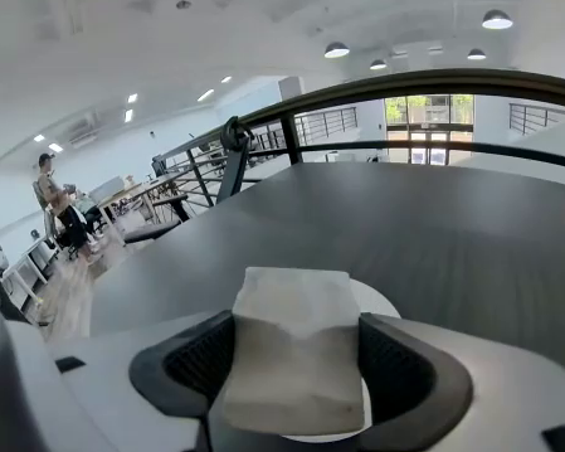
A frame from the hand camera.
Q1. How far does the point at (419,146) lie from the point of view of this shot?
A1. 59.0 cm

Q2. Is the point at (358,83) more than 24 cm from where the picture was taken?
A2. Yes

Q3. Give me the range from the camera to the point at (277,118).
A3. 86.4 cm

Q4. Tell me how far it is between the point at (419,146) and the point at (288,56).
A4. 543.2 cm

